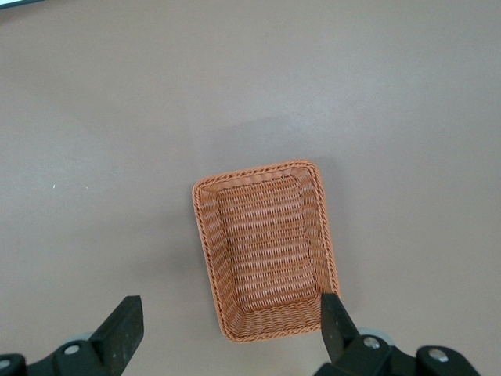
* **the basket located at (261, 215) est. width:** 9.4 in
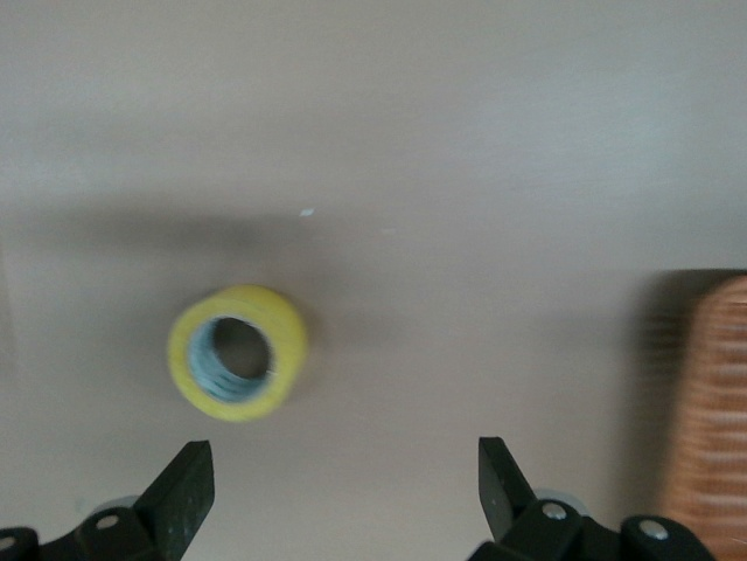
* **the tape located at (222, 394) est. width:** 4.4 in
